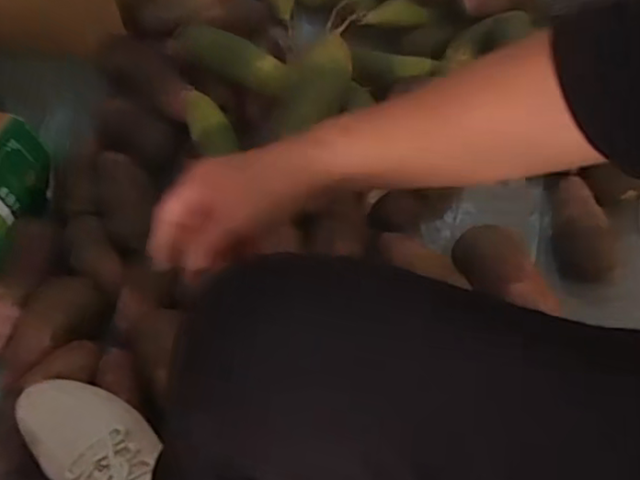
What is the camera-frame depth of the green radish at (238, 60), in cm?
85.4
